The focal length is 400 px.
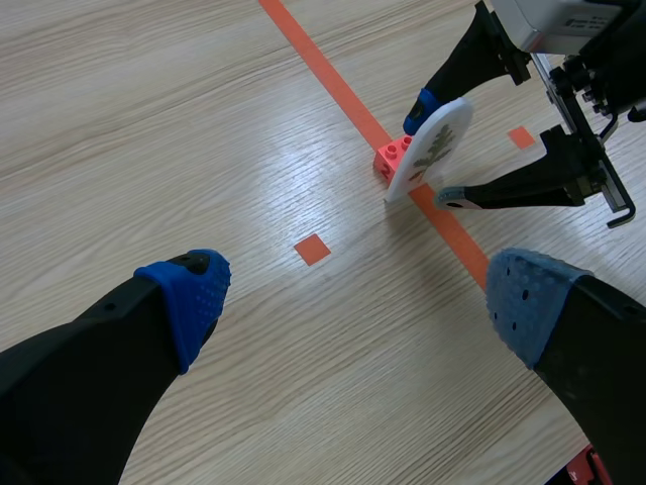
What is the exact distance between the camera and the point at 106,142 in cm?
31.8

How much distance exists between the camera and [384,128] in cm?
34.2

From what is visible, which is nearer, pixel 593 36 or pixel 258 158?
pixel 593 36

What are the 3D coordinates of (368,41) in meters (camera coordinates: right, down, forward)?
(0.040, -0.199, 0.377)

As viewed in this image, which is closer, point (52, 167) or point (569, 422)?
point (569, 422)

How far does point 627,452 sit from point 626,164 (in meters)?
0.36

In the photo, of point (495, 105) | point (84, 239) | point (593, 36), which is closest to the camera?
point (593, 36)

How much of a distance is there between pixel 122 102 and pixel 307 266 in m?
0.21

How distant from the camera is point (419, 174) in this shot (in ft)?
0.97

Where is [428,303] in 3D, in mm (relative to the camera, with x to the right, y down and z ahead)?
(73, 39, 287)

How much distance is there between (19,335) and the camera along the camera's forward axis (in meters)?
0.26

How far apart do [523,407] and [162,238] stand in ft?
0.92

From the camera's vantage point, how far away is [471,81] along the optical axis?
257 millimetres

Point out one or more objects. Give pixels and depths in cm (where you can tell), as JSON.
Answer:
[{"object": "disc", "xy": [433, 148], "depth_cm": 26.7}, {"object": "small red brick", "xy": [392, 160]}]

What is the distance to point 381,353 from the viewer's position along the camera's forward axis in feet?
0.89

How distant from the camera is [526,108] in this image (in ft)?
1.19

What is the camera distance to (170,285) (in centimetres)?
9.2

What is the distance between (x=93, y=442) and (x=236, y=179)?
0.851 feet
